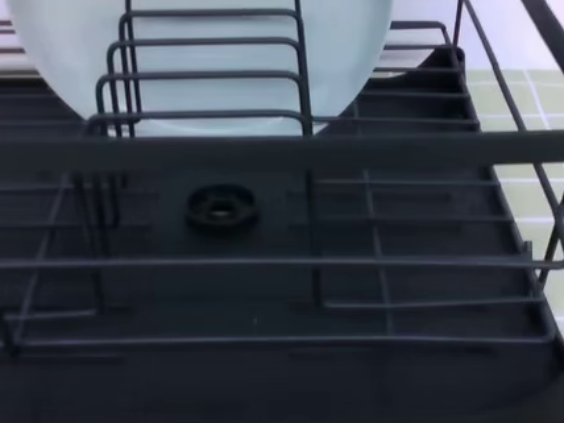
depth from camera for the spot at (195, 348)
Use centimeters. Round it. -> Its depth is about 36cm.
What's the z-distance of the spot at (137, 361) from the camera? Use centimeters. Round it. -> Estimated at 35cm.
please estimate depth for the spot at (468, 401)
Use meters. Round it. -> Looks like 0.34m.
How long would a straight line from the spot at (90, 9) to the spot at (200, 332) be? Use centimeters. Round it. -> Around 21cm.
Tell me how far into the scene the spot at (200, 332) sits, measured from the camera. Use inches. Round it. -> That's 15in.
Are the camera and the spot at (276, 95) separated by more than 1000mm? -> no
